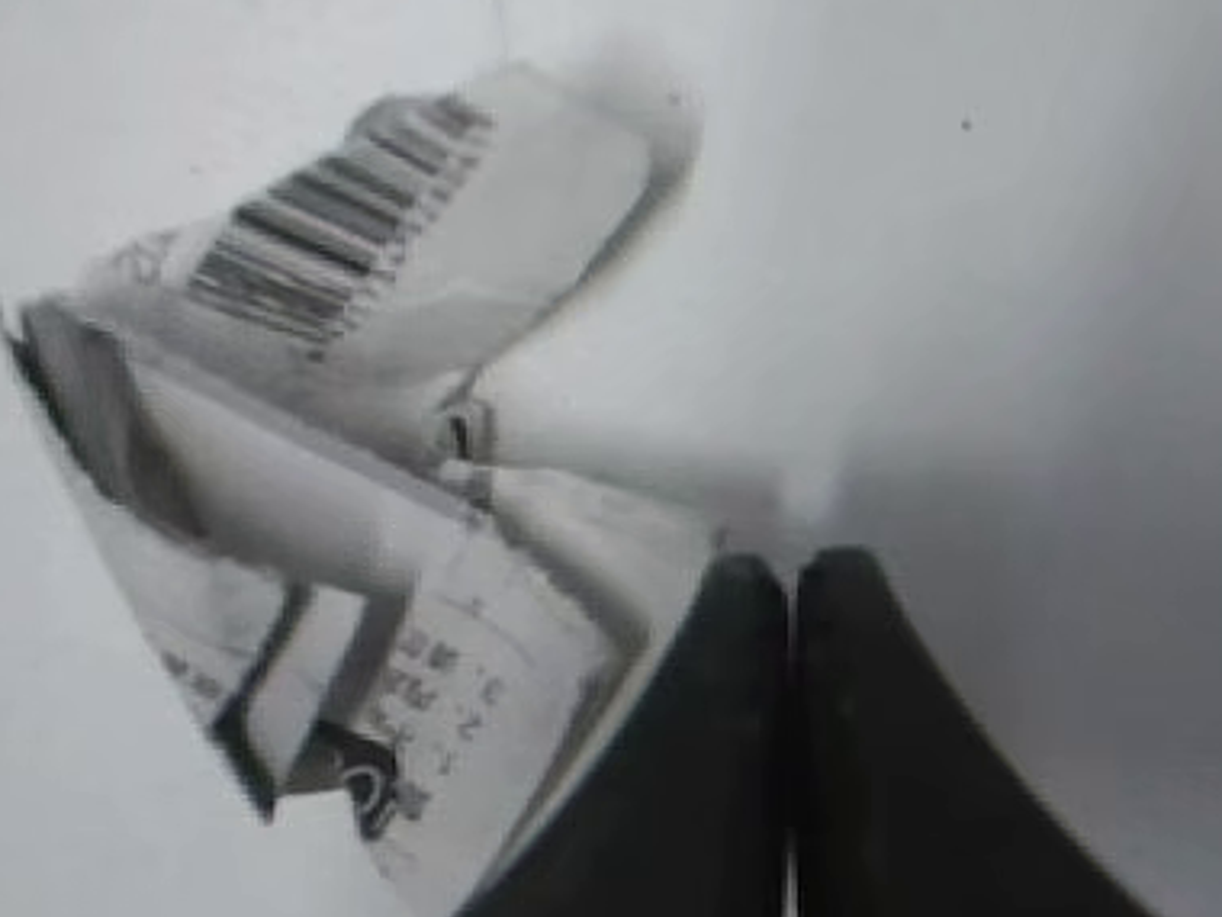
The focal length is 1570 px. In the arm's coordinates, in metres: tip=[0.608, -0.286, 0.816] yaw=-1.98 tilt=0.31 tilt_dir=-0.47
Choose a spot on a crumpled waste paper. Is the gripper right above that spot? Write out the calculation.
Crumpled waste paper: at (329, 477)
Spot straight below the gripper: (783, 566)
Offset right in the picture ≈ -0.043 m
Offset up in the picture ≈ 0.011 m
Picture right, in the arm's axes = (cos(yaw), sin(yaw)) = (cos(-1.98), sin(-1.98)) = (-0.398, -0.917)
Picture up, in the arm's axes = (-sin(yaw), cos(yaw)) = (0.917, -0.398)
Move = offset right × picture right + offset up × picture up = -0.043 × (-0.398, -0.917) + 0.011 × (0.917, -0.398) = (0.027, 0.035) m
Goal = tip + move = (0.608, -0.286) + (0.027, 0.035) = (0.635, -0.251) m
Distance to move = √(0.027² + 0.035²) = 0.044 m
Lined up (within 0.02 m)? 0.044 ≥ 0.02, so no
